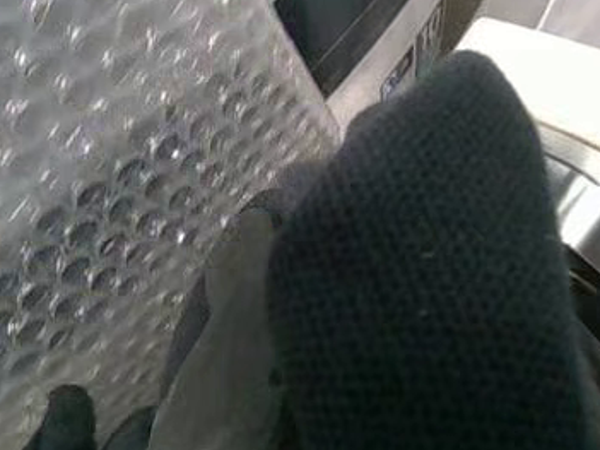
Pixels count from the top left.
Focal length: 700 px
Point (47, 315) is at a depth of 16.5 cm.
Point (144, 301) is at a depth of 18.5 cm.
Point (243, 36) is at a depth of 16.5 cm.
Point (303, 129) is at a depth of 20.7 cm.
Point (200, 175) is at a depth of 17.8 cm.
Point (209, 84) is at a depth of 16.3 cm.
